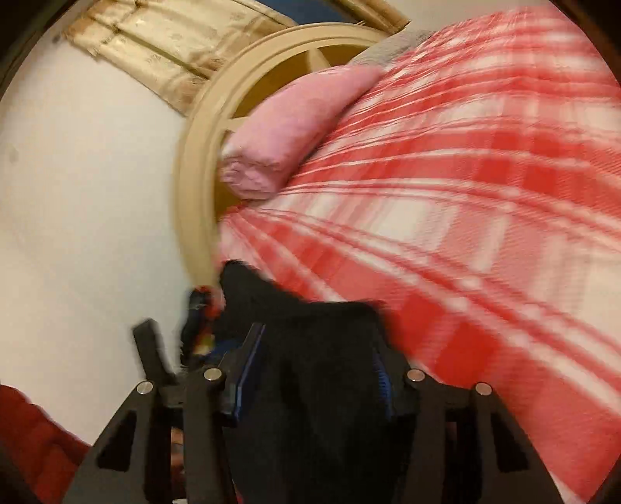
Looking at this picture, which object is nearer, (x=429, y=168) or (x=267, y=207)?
(x=429, y=168)

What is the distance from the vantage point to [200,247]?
997 millimetres

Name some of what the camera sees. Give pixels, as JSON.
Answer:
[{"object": "curtain", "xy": [155, 43]}, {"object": "black pants", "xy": [311, 388]}]

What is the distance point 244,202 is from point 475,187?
34.44 inches

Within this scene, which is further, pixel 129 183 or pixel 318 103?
pixel 129 183

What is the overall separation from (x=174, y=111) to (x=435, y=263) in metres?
1.175

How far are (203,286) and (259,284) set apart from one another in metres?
0.912

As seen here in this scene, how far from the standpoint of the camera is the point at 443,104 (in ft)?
0.743

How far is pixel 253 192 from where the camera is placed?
0.673 m

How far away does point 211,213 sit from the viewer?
975mm

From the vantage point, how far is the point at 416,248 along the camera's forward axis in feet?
0.504

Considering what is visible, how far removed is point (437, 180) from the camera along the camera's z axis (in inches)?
6.70

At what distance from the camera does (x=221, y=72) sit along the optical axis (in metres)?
0.775

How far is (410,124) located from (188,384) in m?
0.357

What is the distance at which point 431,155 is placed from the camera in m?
0.195

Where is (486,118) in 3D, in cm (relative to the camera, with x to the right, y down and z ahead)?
(17.2, -14.6, 15.4)

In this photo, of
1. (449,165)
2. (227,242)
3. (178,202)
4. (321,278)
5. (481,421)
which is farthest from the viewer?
(178,202)

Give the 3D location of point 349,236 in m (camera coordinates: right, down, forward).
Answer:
(0.036, -0.029, 0.227)
